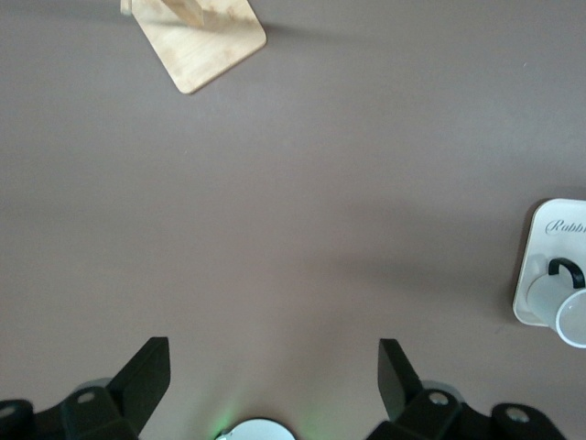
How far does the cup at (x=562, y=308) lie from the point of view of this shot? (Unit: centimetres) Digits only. 51.6
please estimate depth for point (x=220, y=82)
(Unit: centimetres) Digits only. 56.1
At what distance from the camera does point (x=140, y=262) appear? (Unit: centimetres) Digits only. 63.2
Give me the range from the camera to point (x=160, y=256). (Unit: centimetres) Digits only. 62.7
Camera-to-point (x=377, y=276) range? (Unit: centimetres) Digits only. 61.6
